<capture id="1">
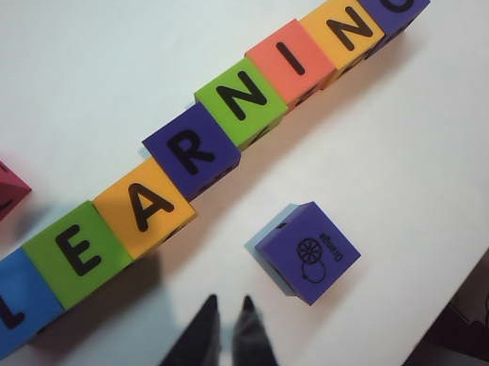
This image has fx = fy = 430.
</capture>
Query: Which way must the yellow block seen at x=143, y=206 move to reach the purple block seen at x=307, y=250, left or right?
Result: Right
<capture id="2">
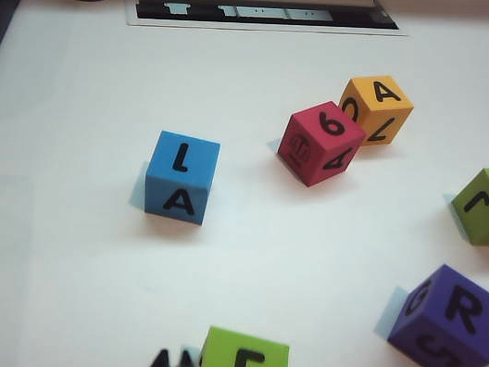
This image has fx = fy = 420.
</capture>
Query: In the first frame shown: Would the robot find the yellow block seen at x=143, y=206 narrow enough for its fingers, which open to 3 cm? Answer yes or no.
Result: No
